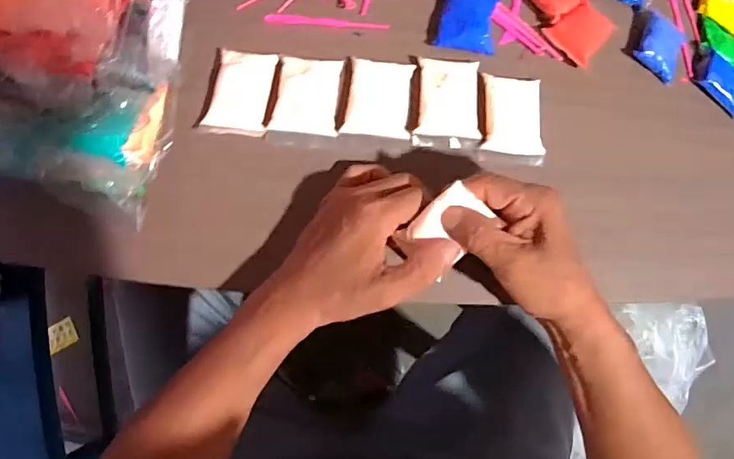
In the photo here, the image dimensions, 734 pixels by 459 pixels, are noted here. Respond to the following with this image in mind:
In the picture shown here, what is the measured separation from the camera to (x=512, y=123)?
392 mm

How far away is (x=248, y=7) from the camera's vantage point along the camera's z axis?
0.41 meters

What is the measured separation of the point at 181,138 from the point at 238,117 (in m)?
0.05

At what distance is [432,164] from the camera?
1.292ft

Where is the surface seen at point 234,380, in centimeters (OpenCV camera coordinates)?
(-8.8, 10.1, 31.8)

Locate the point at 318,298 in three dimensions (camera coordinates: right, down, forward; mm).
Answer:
(-31, 44, 323)

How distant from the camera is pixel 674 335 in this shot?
0.75 m

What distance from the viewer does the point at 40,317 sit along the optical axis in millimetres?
591

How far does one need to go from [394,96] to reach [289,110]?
8.4 centimetres

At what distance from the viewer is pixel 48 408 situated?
0.57 m

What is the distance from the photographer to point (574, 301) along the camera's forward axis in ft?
1.01

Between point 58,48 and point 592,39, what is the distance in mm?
412

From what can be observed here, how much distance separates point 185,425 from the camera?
30.2cm

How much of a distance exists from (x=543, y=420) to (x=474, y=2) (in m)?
0.41

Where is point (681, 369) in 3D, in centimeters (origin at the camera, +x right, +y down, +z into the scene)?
(54.5, 25.7, 74.2)

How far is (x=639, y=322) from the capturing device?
767 millimetres
